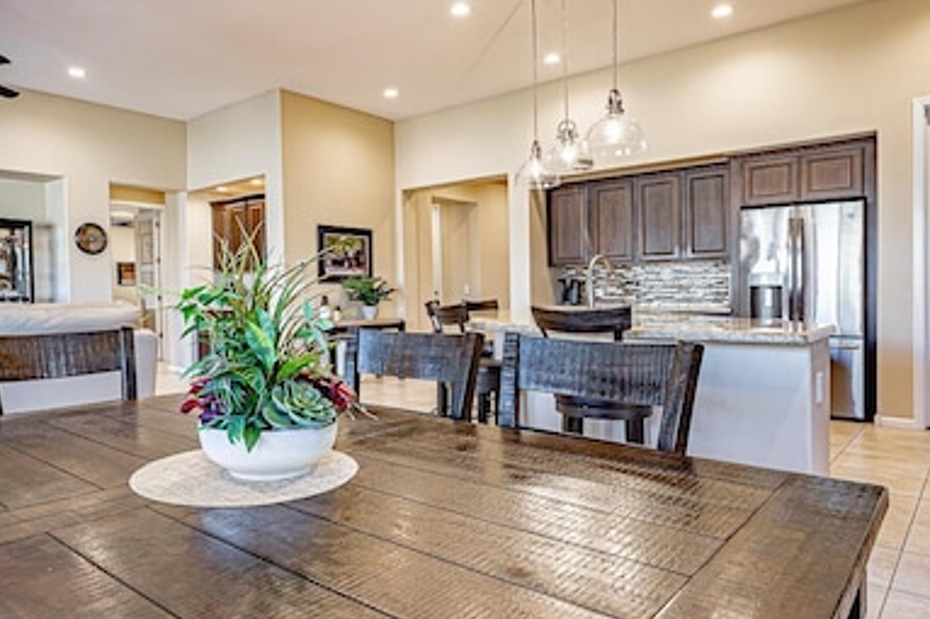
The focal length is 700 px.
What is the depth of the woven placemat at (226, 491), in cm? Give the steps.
Endpoints: (127, 480), (352, 479)
True size: about 39.3 cm
Apparent size = sqrt((352 - 127)^2 + (480 - 479)^2) = 225 px
Distance from the camera = focal length * true size / apparent size = 700 * 39.3 / 225 = 122.3 cm
